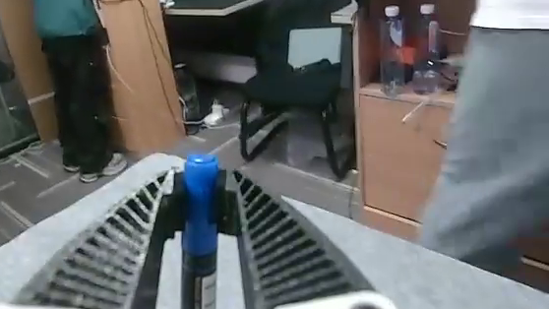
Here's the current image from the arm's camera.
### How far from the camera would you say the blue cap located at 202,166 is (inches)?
~4.9 in

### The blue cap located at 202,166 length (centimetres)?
~2.9 cm

